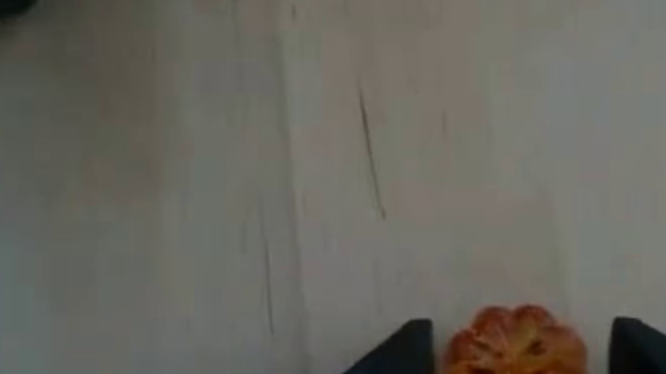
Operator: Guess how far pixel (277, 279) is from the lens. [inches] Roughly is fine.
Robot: It's 4 in away.
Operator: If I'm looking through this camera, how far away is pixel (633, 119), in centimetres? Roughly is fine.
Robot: Approximately 12 cm.
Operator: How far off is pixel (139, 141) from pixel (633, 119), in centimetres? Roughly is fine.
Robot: I get 9 cm.
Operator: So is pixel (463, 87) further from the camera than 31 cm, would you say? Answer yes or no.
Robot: No
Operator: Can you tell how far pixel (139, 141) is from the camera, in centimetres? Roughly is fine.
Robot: Maybe 12 cm.
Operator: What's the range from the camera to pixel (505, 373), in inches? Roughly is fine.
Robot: It's 4 in away.
